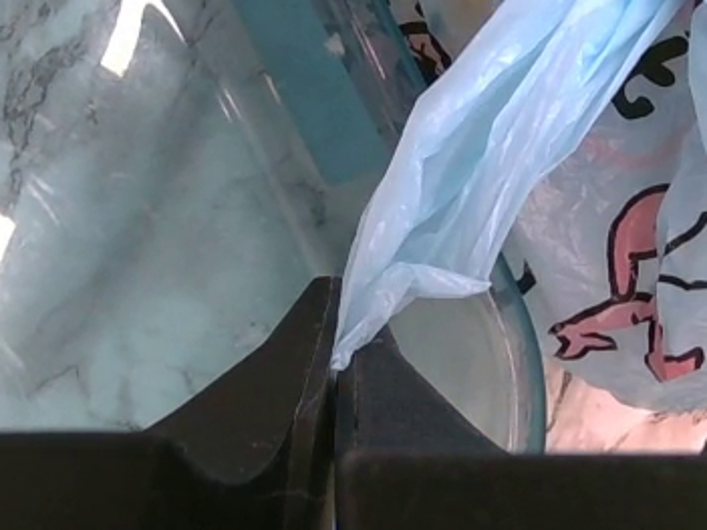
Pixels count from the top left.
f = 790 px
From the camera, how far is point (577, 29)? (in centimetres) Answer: 13.1
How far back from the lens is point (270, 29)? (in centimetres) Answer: 23.4
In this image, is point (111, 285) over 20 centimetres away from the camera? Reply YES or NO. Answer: YES
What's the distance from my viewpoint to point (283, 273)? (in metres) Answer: 0.284
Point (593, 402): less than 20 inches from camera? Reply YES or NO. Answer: YES
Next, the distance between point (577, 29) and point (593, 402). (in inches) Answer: 8.9
